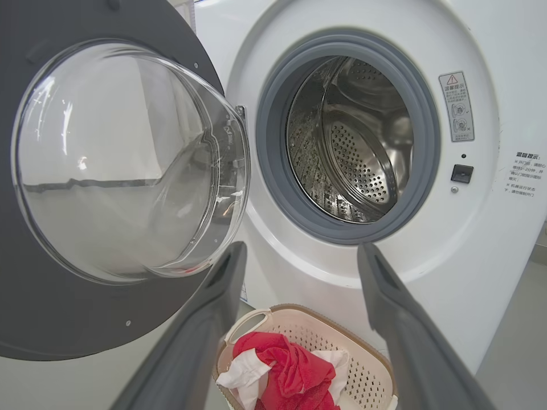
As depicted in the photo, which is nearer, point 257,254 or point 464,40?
point 464,40

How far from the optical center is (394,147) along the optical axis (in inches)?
28.58

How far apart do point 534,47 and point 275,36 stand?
0.335 metres

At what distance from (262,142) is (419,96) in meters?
0.287

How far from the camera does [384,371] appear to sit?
452 mm

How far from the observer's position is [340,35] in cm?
37.2

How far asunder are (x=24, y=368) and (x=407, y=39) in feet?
3.131

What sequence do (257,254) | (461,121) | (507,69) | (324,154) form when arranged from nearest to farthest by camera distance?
(507,69), (461,121), (257,254), (324,154)

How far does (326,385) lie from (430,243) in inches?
10.90

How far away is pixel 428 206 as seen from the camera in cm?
37.4

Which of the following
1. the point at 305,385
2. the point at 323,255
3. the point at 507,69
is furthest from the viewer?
the point at 323,255

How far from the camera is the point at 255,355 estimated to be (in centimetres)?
44.6

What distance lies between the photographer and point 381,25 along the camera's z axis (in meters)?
0.335

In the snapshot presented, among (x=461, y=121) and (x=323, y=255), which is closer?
(x=461, y=121)

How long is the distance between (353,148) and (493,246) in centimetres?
50.0

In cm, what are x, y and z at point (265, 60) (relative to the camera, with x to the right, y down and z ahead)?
(-1.4, -24.2, 46.8)

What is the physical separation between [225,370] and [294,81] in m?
0.499

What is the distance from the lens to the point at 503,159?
0.935ft

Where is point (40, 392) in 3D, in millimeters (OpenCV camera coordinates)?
(-471, 379, 573)

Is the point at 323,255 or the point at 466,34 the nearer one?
the point at 466,34

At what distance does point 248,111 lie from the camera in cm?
53.3

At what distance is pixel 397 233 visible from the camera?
420 mm

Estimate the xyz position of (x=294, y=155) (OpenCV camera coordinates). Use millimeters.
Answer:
(53, -128, 728)
